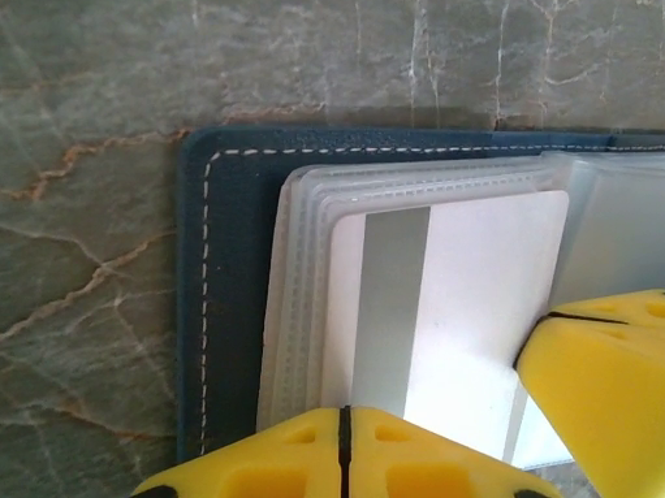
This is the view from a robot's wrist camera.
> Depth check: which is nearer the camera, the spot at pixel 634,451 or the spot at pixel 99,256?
the spot at pixel 99,256
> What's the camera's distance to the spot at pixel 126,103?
6.3 centimeters
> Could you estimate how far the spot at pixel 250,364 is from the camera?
8.5 centimeters
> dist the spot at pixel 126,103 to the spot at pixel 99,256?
2.1 centimeters
